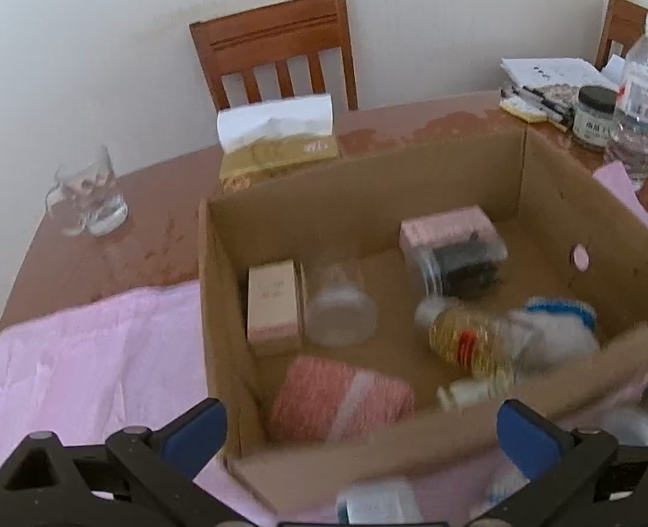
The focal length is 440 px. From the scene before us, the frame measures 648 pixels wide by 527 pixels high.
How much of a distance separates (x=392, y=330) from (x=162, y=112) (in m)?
0.994

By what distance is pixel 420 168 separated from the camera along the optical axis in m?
0.354

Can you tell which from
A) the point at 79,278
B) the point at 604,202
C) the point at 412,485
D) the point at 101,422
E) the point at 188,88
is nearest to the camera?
the point at 412,485

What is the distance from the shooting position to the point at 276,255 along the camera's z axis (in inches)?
14.88

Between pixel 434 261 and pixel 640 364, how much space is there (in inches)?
6.71

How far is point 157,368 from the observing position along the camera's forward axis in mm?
346

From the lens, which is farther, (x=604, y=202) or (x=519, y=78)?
(x=519, y=78)

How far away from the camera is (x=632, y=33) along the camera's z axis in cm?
93.6

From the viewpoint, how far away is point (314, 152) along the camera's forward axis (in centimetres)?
46.2

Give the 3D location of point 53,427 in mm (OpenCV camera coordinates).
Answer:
(-242, 137, 311)

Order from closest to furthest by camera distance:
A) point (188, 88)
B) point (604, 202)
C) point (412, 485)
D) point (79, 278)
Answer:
1. point (412, 485)
2. point (604, 202)
3. point (79, 278)
4. point (188, 88)

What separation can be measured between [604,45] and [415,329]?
4.328 ft

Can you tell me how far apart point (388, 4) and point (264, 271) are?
0.961m

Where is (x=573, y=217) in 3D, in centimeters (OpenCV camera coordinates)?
(20.4, -4.2, 31.8)

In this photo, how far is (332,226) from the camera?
1.224 ft

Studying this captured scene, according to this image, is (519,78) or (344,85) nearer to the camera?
(519,78)

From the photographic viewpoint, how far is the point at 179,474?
0.075 meters

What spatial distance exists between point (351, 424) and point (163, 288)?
254 mm

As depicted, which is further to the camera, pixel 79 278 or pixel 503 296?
pixel 79 278

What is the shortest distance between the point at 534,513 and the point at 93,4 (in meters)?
1.198

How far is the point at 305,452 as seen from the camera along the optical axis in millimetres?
172

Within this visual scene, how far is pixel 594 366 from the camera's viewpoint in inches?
7.38

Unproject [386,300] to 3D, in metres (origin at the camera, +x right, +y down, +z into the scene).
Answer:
(0.052, 0.031, 0.363)
